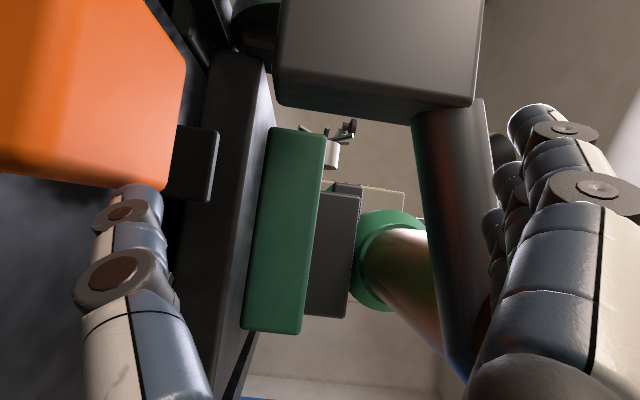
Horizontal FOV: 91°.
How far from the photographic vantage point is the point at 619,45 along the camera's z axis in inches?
92.65

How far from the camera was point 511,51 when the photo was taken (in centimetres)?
366.4

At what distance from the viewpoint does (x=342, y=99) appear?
29.0cm

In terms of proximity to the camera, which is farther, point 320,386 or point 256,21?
point 320,386

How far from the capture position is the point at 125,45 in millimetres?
121

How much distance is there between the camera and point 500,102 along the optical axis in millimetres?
3738

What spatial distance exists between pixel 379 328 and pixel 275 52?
4458mm

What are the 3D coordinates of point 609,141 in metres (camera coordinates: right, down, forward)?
(2.138, -0.432, 2.326)

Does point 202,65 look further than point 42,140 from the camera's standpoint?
Yes

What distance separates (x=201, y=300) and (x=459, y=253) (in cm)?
33.7

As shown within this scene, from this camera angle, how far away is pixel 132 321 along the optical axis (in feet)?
0.24

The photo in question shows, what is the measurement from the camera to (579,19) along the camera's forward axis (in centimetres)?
275.5

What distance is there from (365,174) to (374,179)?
0.467 feet

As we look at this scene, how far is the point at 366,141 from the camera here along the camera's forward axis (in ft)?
14.29

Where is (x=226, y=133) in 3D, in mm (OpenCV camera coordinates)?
(-132, -94, 446)

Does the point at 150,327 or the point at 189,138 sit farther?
the point at 189,138

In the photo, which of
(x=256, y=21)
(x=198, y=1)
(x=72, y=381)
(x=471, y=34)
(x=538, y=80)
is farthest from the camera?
(x=538, y=80)

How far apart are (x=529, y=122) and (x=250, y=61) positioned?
0.43 meters

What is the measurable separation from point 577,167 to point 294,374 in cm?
465.9

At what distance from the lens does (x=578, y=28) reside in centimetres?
275.2

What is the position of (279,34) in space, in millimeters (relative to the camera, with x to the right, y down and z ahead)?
(-34, -138, 263)

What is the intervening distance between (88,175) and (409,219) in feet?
2.47

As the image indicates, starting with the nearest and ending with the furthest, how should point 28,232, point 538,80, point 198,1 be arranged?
point 28,232
point 198,1
point 538,80
